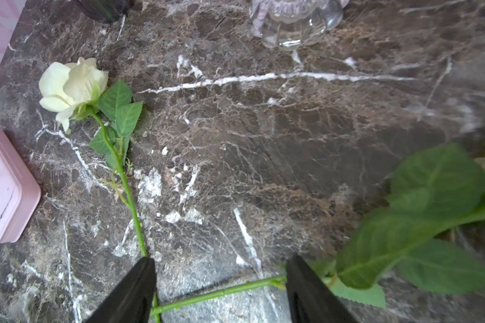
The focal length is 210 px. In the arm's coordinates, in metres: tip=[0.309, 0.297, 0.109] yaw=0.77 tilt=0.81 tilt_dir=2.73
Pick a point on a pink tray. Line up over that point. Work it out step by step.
Pink tray: pixel (2, 187)
Where the gripper would land: (259, 242)
Error right in the image ≈ -0.350 m
Error up in the image ≈ 0.055 m
Image right, in the arm's axes = (cos(yaw), sin(yaw)) = (cos(0.77), sin(0.77)) = (0.718, 0.696)
Image up, in the arm's axes = (-sin(yaw), cos(yaw)) = (-0.696, 0.718)
Move = error right × image right + error up × image up = -0.350 × (0.718, 0.696) + 0.055 × (-0.696, 0.718) = (-0.290, -0.204) m
Goal = tip + move = (0.309, 0.297) + (-0.290, -0.204) = (0.019, 0.093) m
Distance to move = √((-0.290)² + (-0.204)²) = 0.355 m
Lined up to begin with (within 0.02 m)? 0.355 ≥ 0.02, so no
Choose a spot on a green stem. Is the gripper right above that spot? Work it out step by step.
Green stem: pixel (273, 281)
Where the gripper would land: (259, 242)
Error right in the image ≈ 0.010 m
Error up in the image ≈ -0.027 m
Image right, in the arm's axes = (cos(yaw), sin(yaw)) = (cos(0.77), sin(0.77)) = (0.718, 0.696)
Image up, in the arm's axes = (-sin(yaw), cos(yaw)) = (-0.696, 0.718)
Move = error right × image right + error up × image up = 0.010 × (0.718, 0.696) + (-0.027) × (-0.696, 0.718) = (0.026, -0.012) m
Goal = tip + move = (0.309, 0.297) + (0.026, -0.012) = (0.335, 0.285) m
Distance to move = √(0.026² + (-0.012)²) = 0.029 m
Lined up (within 0.02 m)? 0.029 ≥ 0.02, so no
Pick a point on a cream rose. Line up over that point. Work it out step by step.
Cream rose: pixel (72, 84)
Where the gripper would land: (259, 242)
Error right in the image ≈ -0.202 m
Error up in the image ≈ 0.160 m
Image right, in the arm's axes = (cos(yaw), sin(yaw)) = (cos(0.77), sin(0.77)) = (0.718, 0.696)
Image up, in the arm's axes = (-sin(yaw), cos(yaw)) = (-0.696, 0.718)
Move = error right × image right + error up × image up = -0.202 × (0.718, 0.696) + 0.160 × (-0.696, 0.718) = (-0.256, -0.026) m
Goal = tip + move = (0.309, 0.297) + (-0.256, -0.026) = (0.053, 0.271) m
Distance to move = √((-0.256)² + (-0.026)²) = 0.257 m
Lined up to begin with (within 0.02 m)? 0.257 ≥ 0.02, so no
